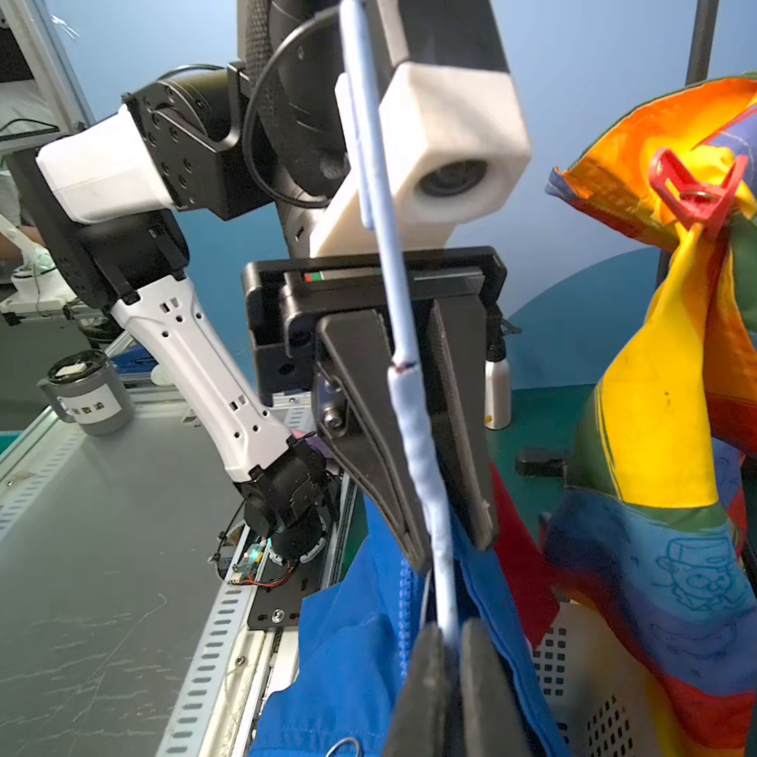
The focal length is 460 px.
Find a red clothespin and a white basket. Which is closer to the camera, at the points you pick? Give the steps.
Red clothespin: pixel (702, 202), depth ≈ 17.3 cm
White basket: pixel (588, 670), depth ≈ 38.1 cm
Depths: 17.3 < 38.1
Closer to the camera: red clothespin
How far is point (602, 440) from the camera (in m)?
0.212
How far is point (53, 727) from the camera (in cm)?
45.9
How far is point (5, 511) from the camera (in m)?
0.690
